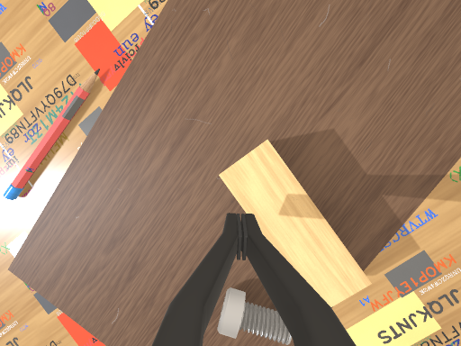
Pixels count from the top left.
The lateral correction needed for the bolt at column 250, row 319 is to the right.
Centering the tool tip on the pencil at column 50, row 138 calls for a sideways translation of 5.9 inches left.
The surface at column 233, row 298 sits 3.2 inches from the gripper's fingertips.
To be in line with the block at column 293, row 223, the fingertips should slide 1.3 inches right.
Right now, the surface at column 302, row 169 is 3.2 inches from the gripper tips.
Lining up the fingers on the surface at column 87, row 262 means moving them 5.1 inches left and 3.0 inches down.
